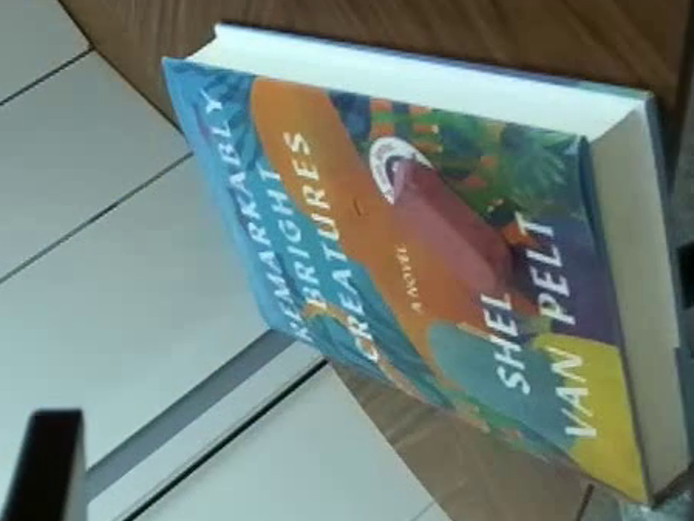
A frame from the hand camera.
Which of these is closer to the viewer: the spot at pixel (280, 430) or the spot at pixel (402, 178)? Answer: the spot at pixel (402, 178)
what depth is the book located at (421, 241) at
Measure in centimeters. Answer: 42.8 centimeters
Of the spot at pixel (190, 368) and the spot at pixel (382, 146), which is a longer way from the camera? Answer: the spot at pixel (190, 368)
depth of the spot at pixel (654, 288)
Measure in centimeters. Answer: 38.7 centimeters
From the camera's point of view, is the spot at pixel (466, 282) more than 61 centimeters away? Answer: no
